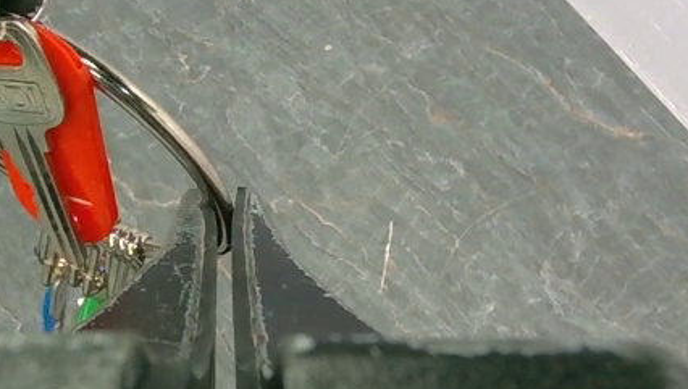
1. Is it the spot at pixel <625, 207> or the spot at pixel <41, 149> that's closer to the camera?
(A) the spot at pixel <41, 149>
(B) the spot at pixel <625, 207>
A
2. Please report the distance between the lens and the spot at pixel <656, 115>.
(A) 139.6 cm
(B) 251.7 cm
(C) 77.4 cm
C
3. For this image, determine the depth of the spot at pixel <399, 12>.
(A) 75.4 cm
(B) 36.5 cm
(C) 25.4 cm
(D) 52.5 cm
A
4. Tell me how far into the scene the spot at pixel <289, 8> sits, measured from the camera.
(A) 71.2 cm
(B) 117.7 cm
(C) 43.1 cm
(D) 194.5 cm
A
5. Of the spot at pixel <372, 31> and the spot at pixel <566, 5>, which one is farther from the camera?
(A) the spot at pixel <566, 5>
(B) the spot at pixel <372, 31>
A
